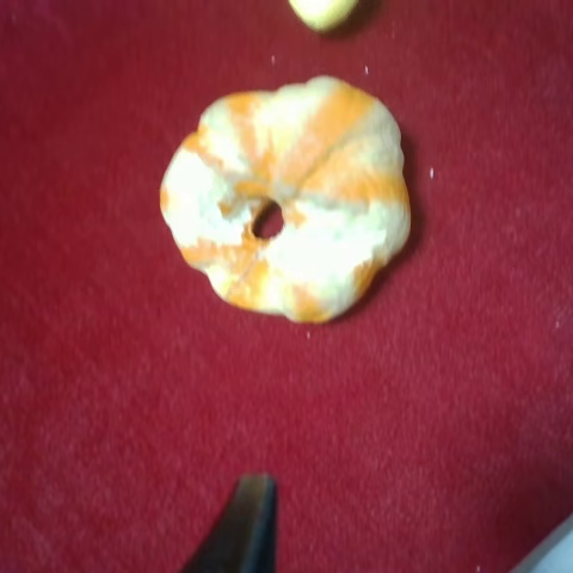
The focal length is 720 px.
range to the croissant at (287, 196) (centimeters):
30.1
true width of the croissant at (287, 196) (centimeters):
10.2
